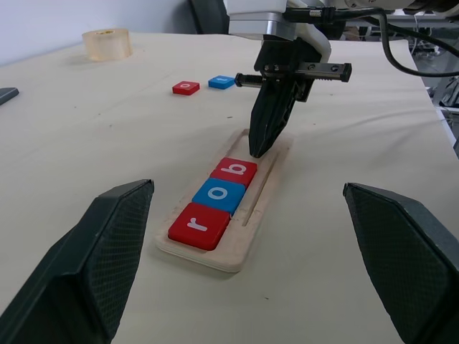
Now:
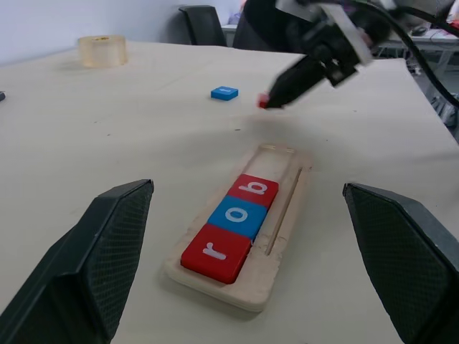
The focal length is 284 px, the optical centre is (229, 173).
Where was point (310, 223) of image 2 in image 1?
[288, 200]
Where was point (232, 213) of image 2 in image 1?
[213, 192]
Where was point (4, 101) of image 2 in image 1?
[17, 97]
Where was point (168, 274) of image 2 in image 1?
[157, 245]
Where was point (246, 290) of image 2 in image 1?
[224, 255]
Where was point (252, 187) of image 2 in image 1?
[233, 168]
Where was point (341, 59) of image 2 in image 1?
moved
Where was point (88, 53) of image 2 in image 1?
[93, 47]
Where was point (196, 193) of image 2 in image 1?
[188, 176]
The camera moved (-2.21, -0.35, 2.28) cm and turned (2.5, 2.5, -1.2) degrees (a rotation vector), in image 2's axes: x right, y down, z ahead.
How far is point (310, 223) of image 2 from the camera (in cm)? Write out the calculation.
Same point in image 1: (288, 200)
Lens distortion: small
With the camera's turn undone = (288, 200) rotated by (-2.5, -2.5, 1.2) degrees = (275, 213)
Disparity in x = 275 - 310 = -35 px
Pixels from centre = 275 - 229 = 46 px
Depth = (focal length * move right - pixels from centre * move ahead) / disparity = (284 * (-2.21) - 46 * 2.28) / (-35) = (-627.64 - 104.88) / (-35) = -732.52 / (-35) = 20.9 cm
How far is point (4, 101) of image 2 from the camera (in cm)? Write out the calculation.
Same point in image 1: (17, 97)
Lens distortion: too large to triangulate
Depth by eye ~ 40.7 cm
